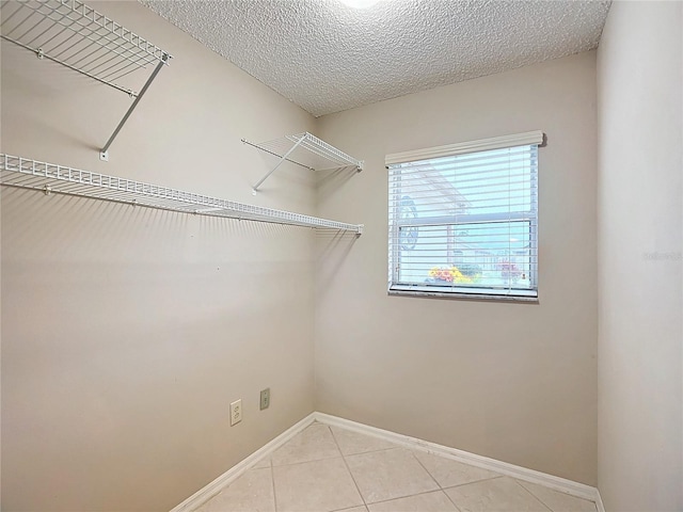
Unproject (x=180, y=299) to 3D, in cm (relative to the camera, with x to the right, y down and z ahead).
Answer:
(-75, 20, 158)

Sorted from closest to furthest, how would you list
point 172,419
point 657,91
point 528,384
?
point 657,91 → point 172,419 → point 528,384

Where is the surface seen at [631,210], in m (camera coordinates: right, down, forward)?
(1.00, -0.16, 1.17)

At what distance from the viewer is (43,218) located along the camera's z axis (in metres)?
1.14

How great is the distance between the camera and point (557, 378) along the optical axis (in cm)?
178

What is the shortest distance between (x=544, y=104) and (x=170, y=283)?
2111 millimetres

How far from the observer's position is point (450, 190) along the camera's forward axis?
2062mm

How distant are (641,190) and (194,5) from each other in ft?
5.99

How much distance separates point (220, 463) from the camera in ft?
5.79

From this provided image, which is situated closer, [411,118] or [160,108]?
[160,108]

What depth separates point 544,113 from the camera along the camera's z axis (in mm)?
1818

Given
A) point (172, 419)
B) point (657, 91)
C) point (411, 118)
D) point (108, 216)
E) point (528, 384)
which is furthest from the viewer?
point (411, 118)

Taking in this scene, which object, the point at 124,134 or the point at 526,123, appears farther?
the point at 526,123

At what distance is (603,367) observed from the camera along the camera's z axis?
5.16 ft

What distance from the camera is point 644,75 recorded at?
1.04 m

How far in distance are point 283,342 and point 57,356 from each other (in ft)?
4.06

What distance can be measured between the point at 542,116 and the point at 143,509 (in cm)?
267

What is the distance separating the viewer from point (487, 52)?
5.73 ft

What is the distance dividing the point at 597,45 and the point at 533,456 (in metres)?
2.14

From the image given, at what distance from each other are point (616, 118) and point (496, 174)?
623 millimetres

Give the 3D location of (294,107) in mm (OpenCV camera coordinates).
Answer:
(-326, -1020, 2322)

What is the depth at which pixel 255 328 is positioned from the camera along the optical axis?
2012 millimetres

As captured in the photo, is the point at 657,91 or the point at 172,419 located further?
the point at 172,419
